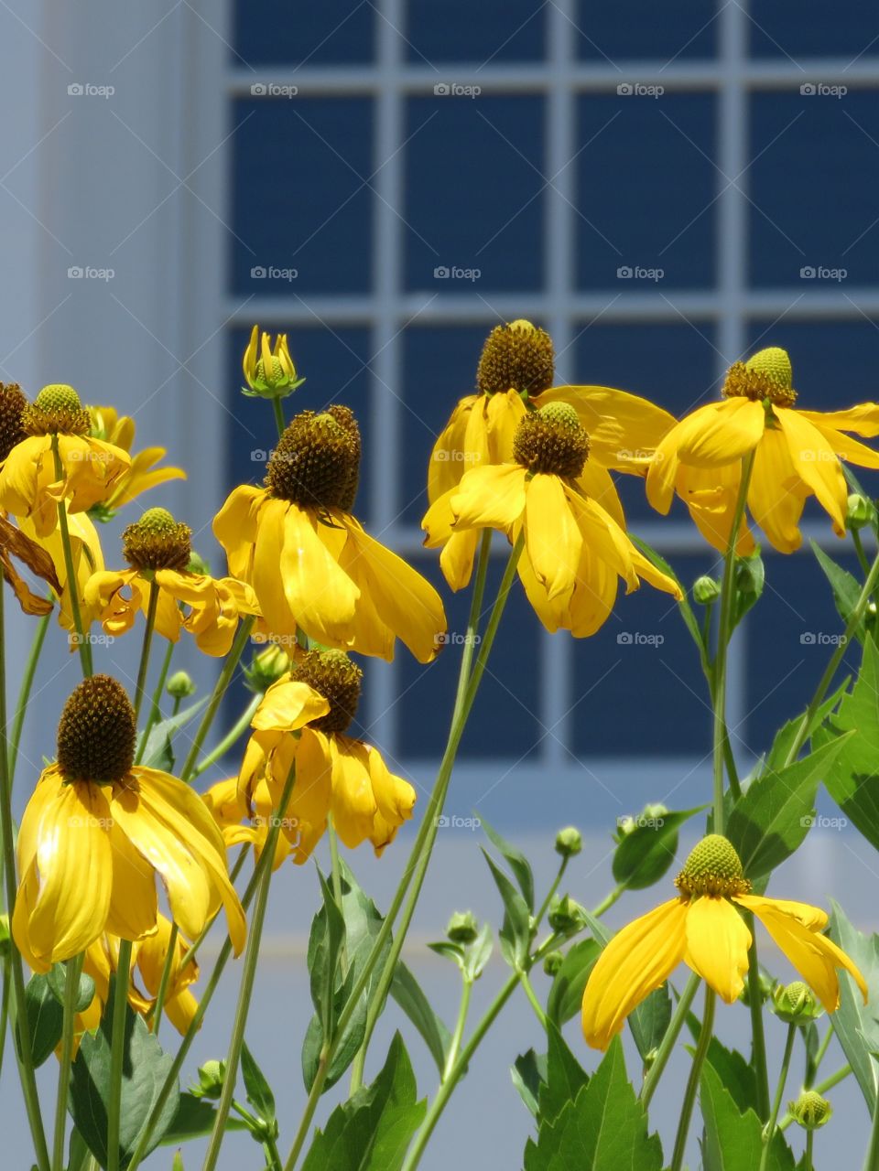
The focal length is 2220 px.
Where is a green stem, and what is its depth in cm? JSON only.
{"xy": [442, 786], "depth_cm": 58.8}
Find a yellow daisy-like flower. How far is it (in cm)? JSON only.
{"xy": [113, 841], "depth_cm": 56.0}
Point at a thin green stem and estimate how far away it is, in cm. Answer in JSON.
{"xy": [727, 635], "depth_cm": 64.8}
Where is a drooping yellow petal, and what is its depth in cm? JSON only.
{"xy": [632, 970], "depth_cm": 59.9}
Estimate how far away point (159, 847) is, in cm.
55.4
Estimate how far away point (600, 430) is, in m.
0.69
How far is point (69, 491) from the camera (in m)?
0.68
